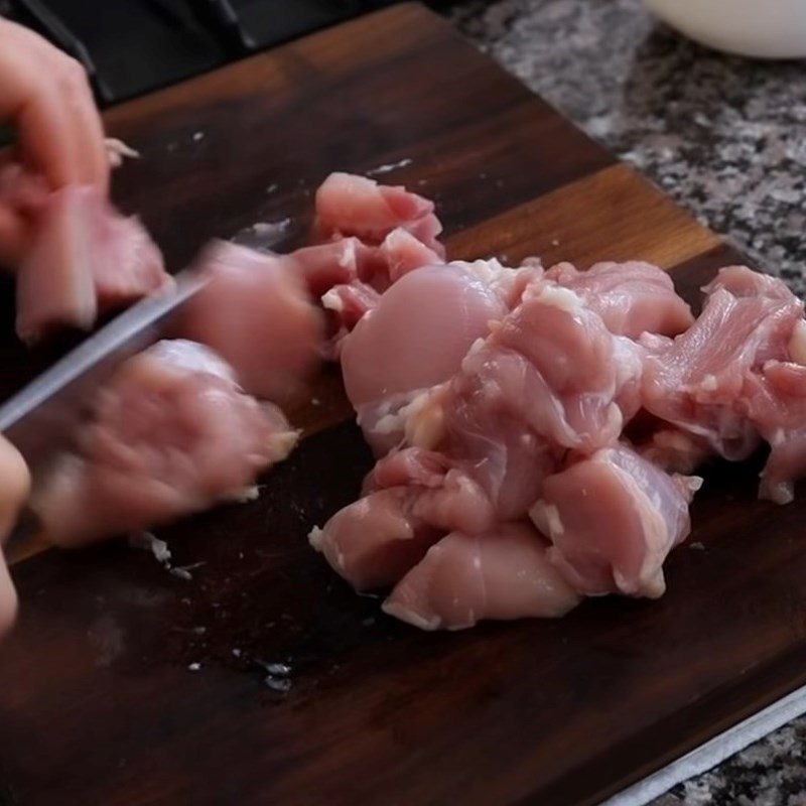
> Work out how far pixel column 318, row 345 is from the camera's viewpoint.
0.749 metres
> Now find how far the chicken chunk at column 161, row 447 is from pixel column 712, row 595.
0.188 metres
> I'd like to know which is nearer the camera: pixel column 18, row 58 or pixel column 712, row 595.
Pixel column 712, row 595
